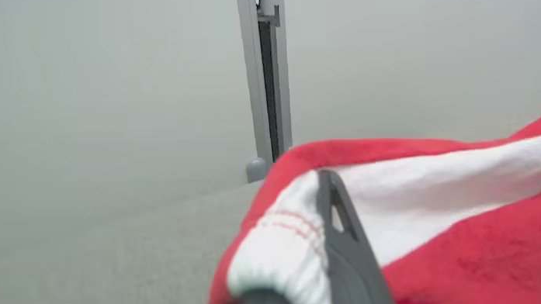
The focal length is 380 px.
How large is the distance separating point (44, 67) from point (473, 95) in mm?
866

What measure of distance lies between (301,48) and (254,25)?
3.89 inches

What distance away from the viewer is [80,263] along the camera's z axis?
1.045ft

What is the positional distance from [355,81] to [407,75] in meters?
0.127

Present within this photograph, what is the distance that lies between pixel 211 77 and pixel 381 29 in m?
0.345

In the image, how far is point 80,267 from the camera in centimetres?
31.2

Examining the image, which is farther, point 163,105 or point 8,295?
point 163,105

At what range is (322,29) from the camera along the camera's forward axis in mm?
709

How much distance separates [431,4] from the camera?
746mm

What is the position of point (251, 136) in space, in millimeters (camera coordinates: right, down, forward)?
(-35, -31, 743)

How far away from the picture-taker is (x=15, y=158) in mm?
633

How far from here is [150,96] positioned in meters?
0.658

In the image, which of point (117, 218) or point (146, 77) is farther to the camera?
point (117, 218)

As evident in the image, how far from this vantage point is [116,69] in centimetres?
62.7

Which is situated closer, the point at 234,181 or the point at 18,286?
the point at 18,286

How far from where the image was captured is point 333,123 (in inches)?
31.60

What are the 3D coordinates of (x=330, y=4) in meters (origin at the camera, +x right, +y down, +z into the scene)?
(0.110, -0.268, 0.692)

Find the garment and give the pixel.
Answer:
(512, 277)
